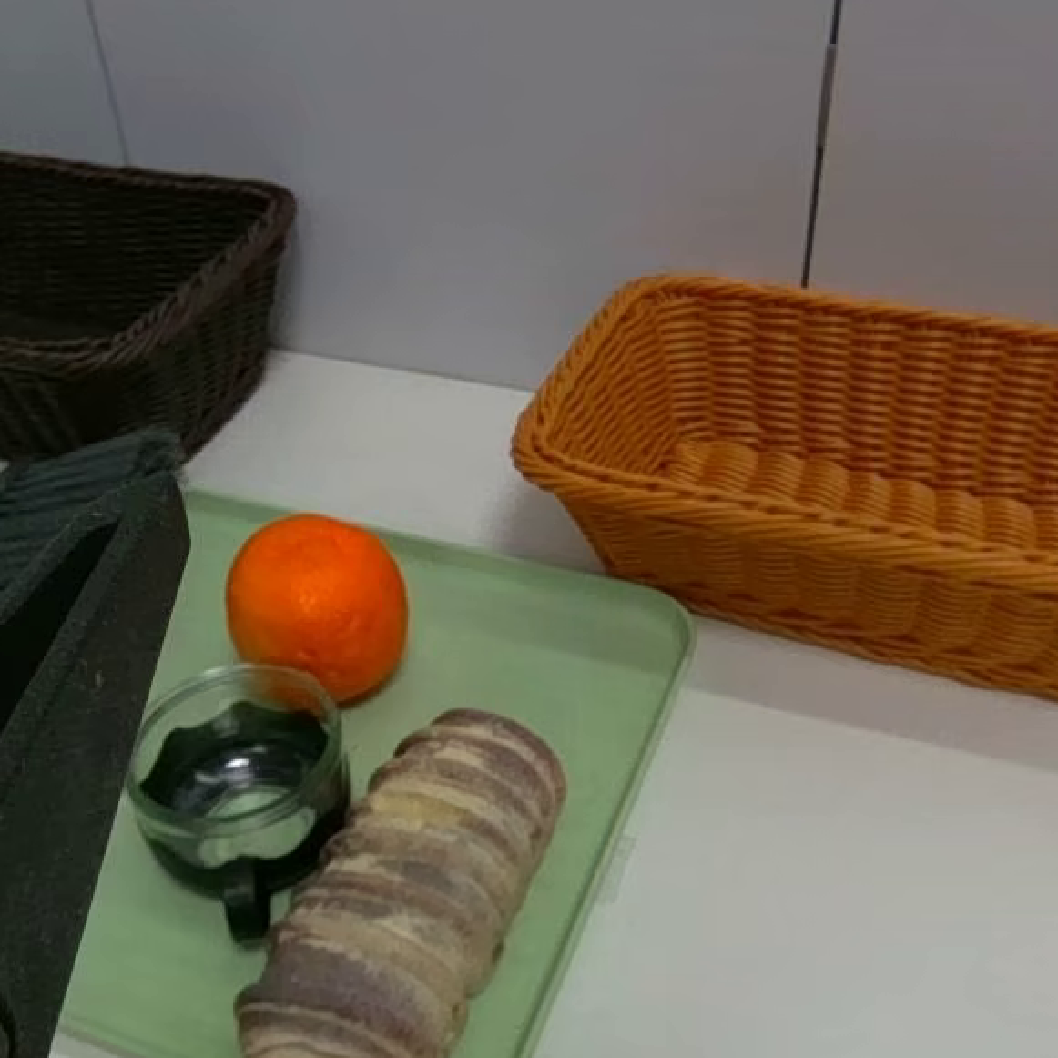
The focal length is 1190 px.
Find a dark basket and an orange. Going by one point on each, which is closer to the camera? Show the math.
Dark basket: pixel (10, 305), depth ≈ 75.5 cm
Orange: pixel (317, 605), depth ≈ 44.7 cm
Depths: 44.7 < 75.5
Closer to the camera: orange
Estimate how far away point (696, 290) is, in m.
0.589
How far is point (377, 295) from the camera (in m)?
0.689
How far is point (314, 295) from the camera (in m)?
0.707
